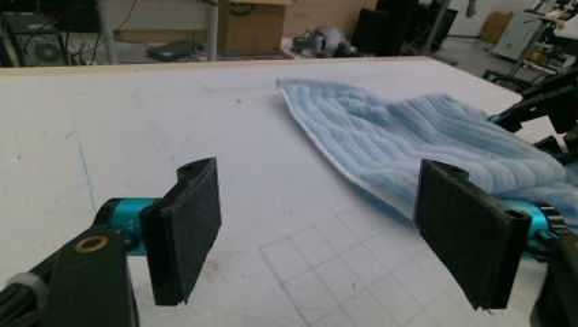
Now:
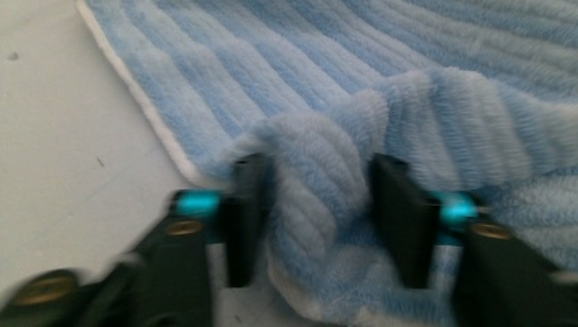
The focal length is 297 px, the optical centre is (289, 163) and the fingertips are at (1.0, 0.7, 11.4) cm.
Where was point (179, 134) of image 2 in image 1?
[336, 157]
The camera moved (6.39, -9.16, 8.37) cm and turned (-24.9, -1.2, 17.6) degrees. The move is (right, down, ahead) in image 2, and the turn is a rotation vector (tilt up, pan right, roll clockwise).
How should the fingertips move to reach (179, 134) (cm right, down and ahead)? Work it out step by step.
Match in image 1: (336, 157)
Lens distortion: small
With the camera's turn undone = (336, 157) rotated by (24.9, 1.2, -17.6) degrees = (322, 2)
Disparity in x = 322 - 179 = 143 px
Pixels from centre = 322 - 289 = 33 px
Depth = (focal length * move right - pixels from centre * move ahead) / disparity = (297 * 6.39 - 33 * 8.37) / 143 = (1897.83 - 276.21) / 143 = 1621.62 / 143 = 11.3 cm
Right of the camera = (x - centre x) * depth / focal length = (179 - 289) * 11.3 / 297 = -4.2 cm
Down from the camera = (y - centre y) * depth / focal length = (134 - 163) * 11.3 / 297 = -1.1 cm
From the fingertips = (right, down, depth) - fingertips = (-4.2, -1.1, 11.3) - (1.0, 0.7, 11.4) = (-5.2, -1.8, -0.1) cm
Between the fingers? no
